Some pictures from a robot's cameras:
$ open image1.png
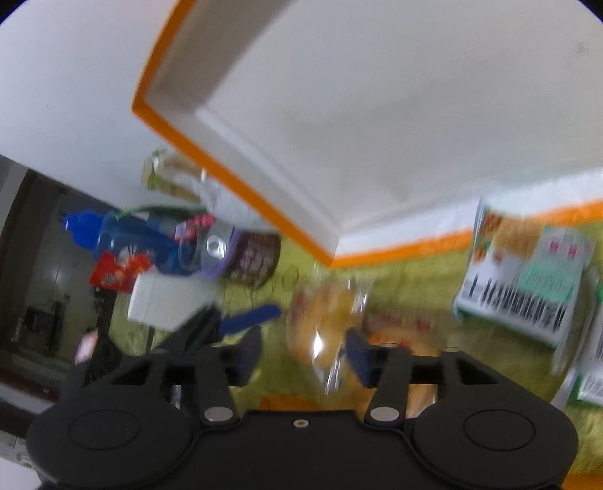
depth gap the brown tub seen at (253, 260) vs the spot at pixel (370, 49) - 9.7 inches
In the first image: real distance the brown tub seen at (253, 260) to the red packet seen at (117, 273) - 14.1 inches
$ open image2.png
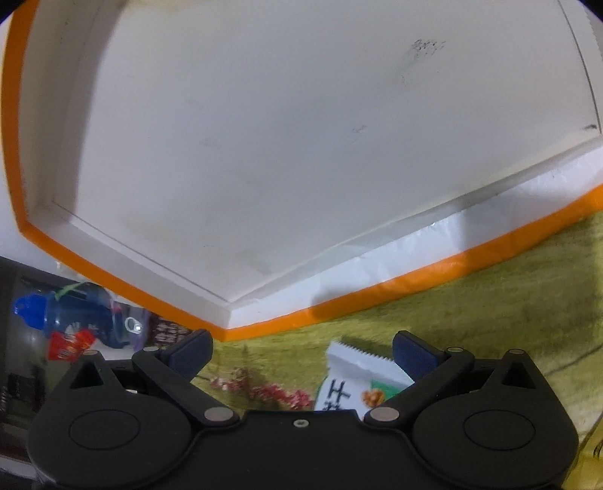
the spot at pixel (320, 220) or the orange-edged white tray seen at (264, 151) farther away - The spot at pixel (320, 220)
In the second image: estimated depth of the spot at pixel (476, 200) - 5.8 inches
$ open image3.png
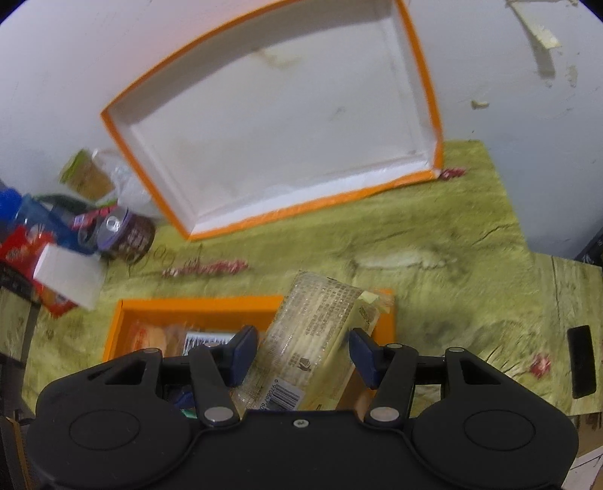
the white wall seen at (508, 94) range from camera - 10.8 inches
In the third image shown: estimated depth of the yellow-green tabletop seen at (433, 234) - 12.2 inches
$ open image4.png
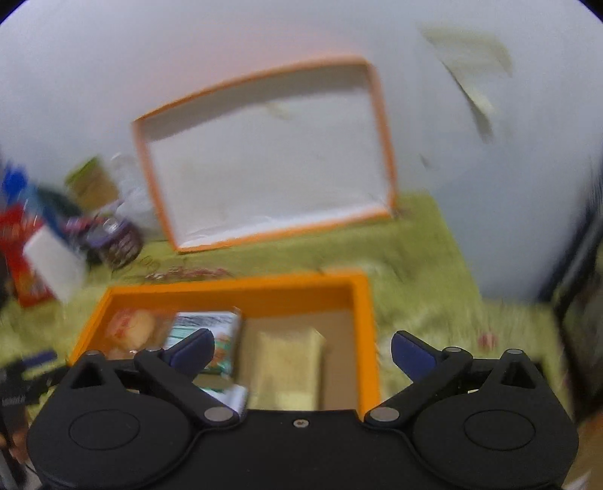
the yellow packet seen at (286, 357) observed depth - 10.0 inches
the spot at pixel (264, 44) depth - 14.4 inches
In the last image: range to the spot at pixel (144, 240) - 22.1 inches
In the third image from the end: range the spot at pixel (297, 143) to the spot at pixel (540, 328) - 6.8 inches
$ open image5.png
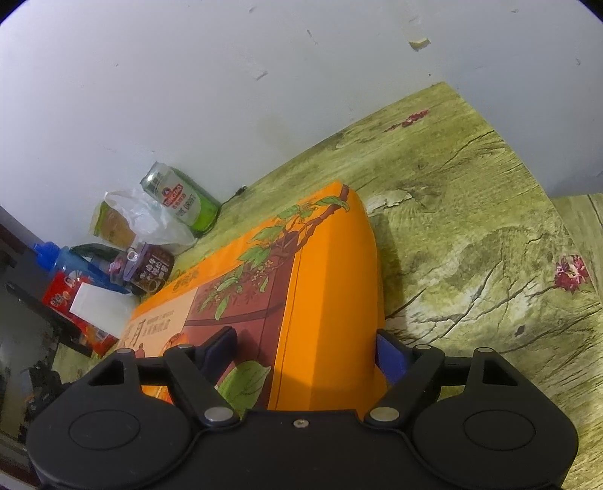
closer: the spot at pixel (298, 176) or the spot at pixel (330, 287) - The spot at pixel (330, 287)
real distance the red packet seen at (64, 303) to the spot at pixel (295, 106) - 30.6 inches
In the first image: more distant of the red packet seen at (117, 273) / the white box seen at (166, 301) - The red packet
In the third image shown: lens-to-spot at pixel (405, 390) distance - 2.6 inches
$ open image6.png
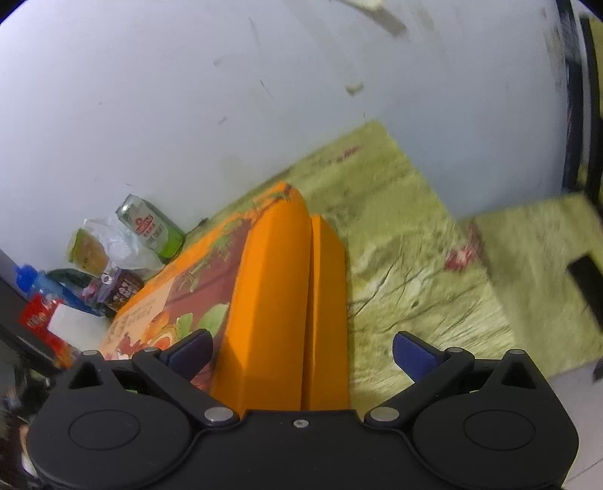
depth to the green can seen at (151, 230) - 21.0 inches
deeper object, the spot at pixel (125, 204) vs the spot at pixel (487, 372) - The spot at pixel (125, 204)
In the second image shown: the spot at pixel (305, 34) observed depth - 3.5 inches
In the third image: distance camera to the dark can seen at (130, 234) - 17.9 inches
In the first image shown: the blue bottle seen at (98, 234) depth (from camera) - 18.0 inches
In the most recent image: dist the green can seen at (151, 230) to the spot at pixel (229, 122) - 11.0 inches
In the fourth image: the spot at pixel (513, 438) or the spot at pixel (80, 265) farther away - The spot at pixel (80, 265)
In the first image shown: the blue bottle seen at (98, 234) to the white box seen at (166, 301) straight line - 8.6 inches
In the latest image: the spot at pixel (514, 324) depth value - 15.6 inches
